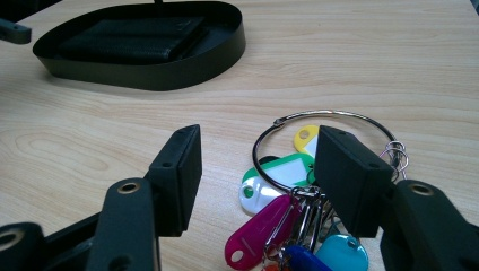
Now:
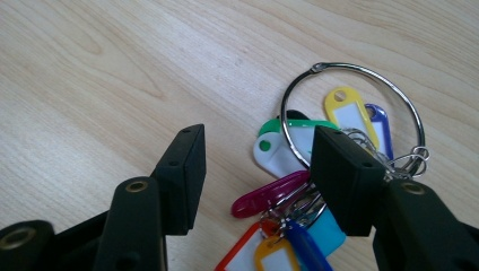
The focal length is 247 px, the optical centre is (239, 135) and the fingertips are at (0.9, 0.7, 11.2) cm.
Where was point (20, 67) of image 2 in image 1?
[47, 195]
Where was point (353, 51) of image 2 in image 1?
[305, 105]
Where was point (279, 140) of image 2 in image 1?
[259, 183]
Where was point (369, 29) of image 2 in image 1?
[313, 88]
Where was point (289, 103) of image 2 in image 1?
[261, 154]
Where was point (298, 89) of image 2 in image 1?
[268, 143]
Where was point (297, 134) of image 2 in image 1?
[274, 172]
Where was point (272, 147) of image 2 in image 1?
[255, 191]
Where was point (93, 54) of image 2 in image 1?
[101, 171]
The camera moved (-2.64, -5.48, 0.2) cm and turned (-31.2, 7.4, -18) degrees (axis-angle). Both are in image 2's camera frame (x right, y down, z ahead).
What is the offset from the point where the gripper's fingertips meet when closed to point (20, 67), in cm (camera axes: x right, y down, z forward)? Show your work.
In image 1: (47, 195)
Lens distortion: small
Corrected for the turn = (47, 195) rotated by (31.2, -7.4, 18) degrees = (-21, -27)
Shift in y = -27 - 67 = -94 px
Pixels from centre = -27 - 135 = -162 px
Depth = (focal length × move down - pixels from centre × move ahead) / shift = (247 × (-5.48) - (-162) × 0.2) / (-94) = (-1353.56 - (-32.4)) / (-94) = -1321.16 / (-94) = 14.1 cm
Right of the camera = (x - centre x) × depth / focal length = (20 - 239) × 14.1 / 247 = -12.5 cm
Down from the camera = (y - centre y) × depth / focal length = (67 - 135) × 14.1 / 247 = -3.9 cm
Offset = (right, down, depth) - fingertips = (-12.5, -3.9, 14.1) - (0.9, 0.7, 11.2) = (-13.4, -4.6, 2.9) cm
If I closed now, would that point be between the fingertips? no
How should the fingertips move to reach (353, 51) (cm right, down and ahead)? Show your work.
In image 1: (305, 105)
Lens distortion: small
Corrected for the turn = (305, 105) rotated by (31.2, -7.4, 18) degrees = (313, -28)
Shift in y = -28 - 51 = -79 px
Pixels from centre = -28 - 135 = -163 px
Depth = (focal length × move down - pixels from centre × move ahead) / shift = (247 × (-5.48) - (-163) × 0.2) / (-79) = (-1353.56 - (-32.6)) / (-79) = -1320.96 / (-79) = 16.7 cm
Right of the camera = (x - centre x) × depth / focal length = (353 - 239) × 16.7 / 247 = 7.7 cm
Down from the camera = (y - centre y) × depth / focal length = (51 - 135) × 16.7 / 247 = -5.7 cm
Offset = (right, down, depth) - fingertips = (7.7, -5.7, 16.7) - (0.9, 0.7, 11.2) = (6.8, -6.4, 5.5) cm
If I closed now, would that point be between the fingertips? no
